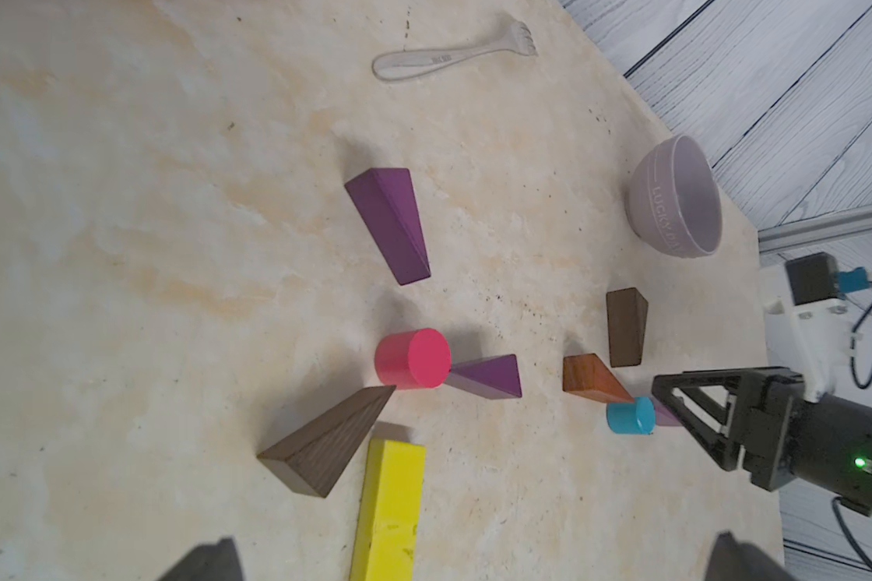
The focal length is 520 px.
[request] How far does the lilac bowl seen at (674, 197) sit from the gripper fingertips, in m? A rough figure will do.
[reply] 0.44 m
